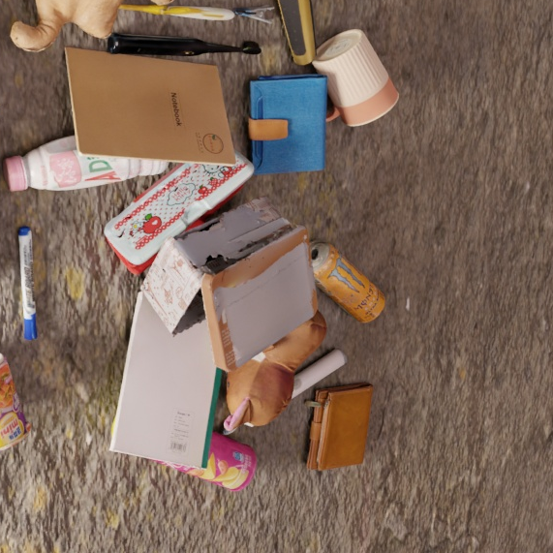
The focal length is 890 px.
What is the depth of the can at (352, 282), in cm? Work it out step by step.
Endpoints: (310, 244), (382, 312)
Real size ≈ 14.4 cm
Size in the image = √((382 − 310)² + (312 − 244)²) = 99 px
Distance from the camera = focal length × real size / size in the image = 890 × 14.4 / 99 = 129.5 cm
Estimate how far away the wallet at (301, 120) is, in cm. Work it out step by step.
Endpoints: (288, 75), (288, 172)
Real size ≈ 13.0 cm
Size in the image = 172 − 75 = 97 px
Distance from the camera = focal length × real size / size in the image = 890 × 13.0 / 97 = 119.3 cm
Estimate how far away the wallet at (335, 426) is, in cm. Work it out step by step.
Endpoints: (340, 385), (340, 467)
Real size ≈ 12.7 cm
Size in the image = 467 − 385 = 82 px
Distance from the camera = focal length × real size / size in the image = 890 × 12.7 / 82 = 137.8 cm
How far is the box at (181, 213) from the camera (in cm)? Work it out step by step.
Endpoints: (116, 256), (241, 154)
Real size ≈ 20.5 cm
Size in the image = √((241 − 116)² + (256 − 154)²) = 161 px
Distance from the camera = focal length × real size / size in the image = 890 × 20.5 / 161 = 113.3 cm
